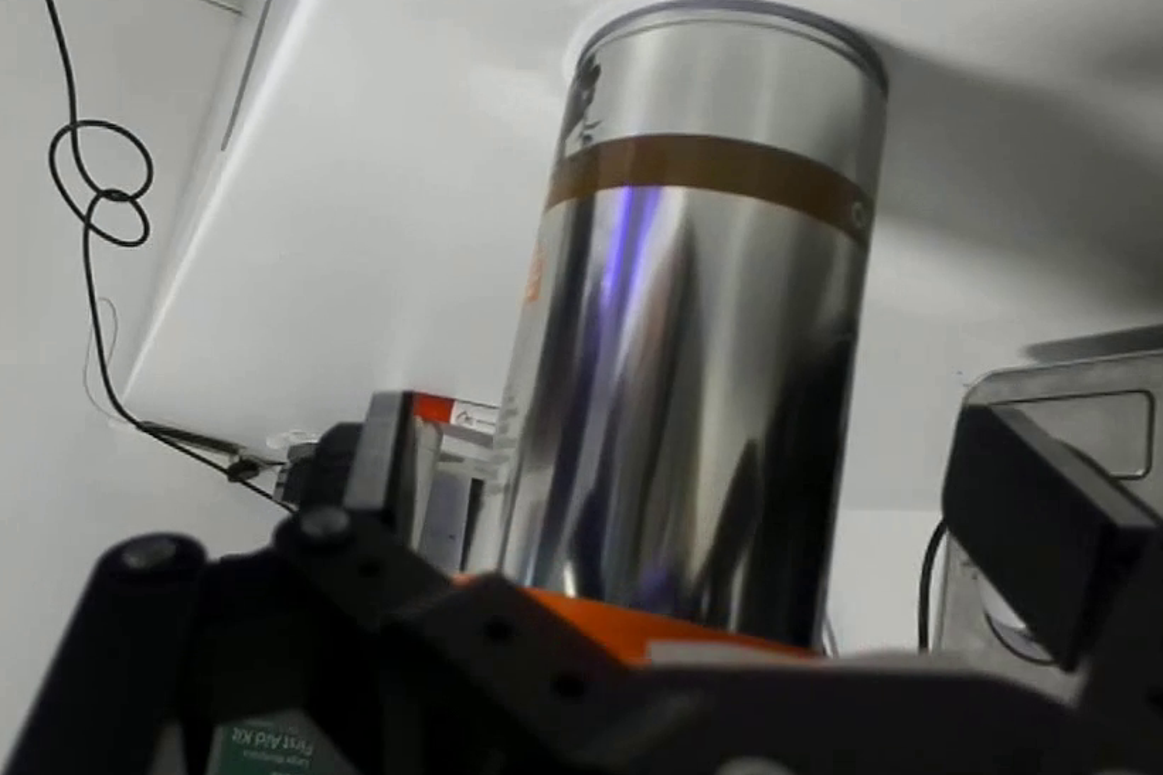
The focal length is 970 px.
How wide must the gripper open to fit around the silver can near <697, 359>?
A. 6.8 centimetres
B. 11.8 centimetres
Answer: A.
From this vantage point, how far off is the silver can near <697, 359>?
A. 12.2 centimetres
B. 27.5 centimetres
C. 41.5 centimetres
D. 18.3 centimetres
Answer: D.
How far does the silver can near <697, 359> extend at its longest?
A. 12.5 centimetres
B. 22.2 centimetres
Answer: A.
